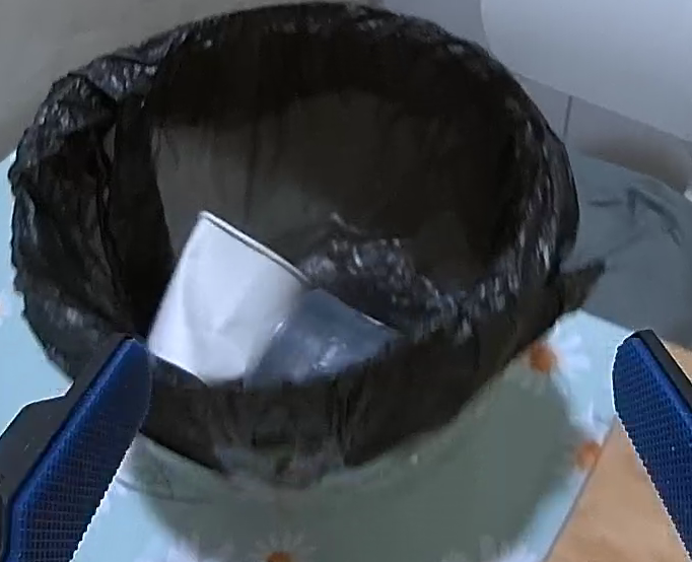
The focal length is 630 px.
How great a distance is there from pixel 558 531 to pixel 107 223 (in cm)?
29.5

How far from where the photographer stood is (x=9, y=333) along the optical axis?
1.424 ft

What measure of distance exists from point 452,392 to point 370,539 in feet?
0.56

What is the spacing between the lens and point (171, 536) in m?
0.34

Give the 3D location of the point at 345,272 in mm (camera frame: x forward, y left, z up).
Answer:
(429, 0, 6)

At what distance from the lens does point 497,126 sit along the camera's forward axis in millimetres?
287

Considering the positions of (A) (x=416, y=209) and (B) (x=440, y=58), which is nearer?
(B) (x=440, y=58)

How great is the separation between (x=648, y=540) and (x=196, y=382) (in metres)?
0.25

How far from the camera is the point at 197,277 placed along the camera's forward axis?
1.108 ft

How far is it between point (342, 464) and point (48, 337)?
0.12 metres

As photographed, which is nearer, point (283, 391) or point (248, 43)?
point (283, 391)

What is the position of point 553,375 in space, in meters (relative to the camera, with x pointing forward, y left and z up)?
(0.378, -0.129, -0.063)

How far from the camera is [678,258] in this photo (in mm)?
743

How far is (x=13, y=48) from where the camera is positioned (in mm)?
555

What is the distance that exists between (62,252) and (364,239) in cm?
21.9

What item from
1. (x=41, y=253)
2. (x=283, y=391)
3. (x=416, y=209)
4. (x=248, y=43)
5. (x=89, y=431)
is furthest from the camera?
(x=416, y=209)

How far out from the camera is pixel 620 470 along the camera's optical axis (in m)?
0.32

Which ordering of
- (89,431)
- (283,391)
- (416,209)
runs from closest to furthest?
1. (89,431)
2. (283,391)
3. (416,209)

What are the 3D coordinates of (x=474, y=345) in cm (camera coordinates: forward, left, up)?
(19.3, -4.0, -2.1)

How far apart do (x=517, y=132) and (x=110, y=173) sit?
207mm

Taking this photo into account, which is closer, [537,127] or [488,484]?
[537,127]

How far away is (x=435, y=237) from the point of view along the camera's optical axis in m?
0.40

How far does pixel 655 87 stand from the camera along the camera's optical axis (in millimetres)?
747
